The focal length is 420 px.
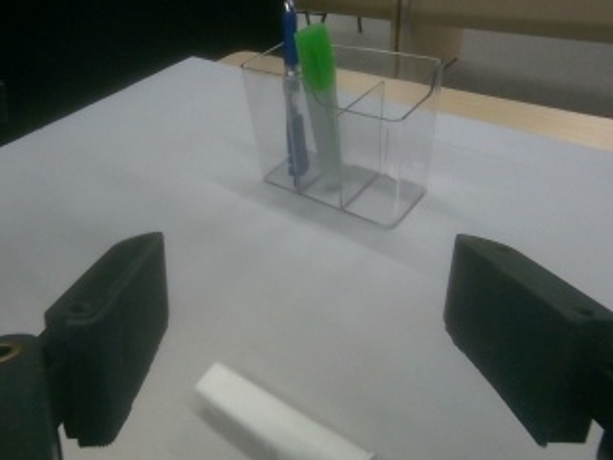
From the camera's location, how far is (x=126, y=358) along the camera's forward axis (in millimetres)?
71

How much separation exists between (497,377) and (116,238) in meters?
0.303

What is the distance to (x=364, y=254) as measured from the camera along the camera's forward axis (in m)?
0.292

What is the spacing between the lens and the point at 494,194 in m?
0.329

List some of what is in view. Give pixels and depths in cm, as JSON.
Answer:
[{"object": "stick", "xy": [275, 424], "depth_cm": 18.7}]

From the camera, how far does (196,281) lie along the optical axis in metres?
0.284

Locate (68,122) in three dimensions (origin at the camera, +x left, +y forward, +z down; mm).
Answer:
(294, 493, -133)

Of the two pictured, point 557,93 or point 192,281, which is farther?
point 557,93

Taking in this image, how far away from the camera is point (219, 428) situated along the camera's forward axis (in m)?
0.208

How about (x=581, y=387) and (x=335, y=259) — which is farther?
(x=335, y=259)

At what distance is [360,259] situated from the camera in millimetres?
288

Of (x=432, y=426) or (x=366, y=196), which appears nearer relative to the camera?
(x=432, y=426)

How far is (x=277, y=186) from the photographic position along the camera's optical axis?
1.177 ft

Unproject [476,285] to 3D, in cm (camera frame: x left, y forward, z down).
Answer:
(-3.5, 9.2, 1.2)

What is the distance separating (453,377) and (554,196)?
0.177 metres

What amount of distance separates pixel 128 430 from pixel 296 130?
0.216 metres

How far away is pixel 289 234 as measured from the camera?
12.28 inches

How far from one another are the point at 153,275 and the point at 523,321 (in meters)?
0.071
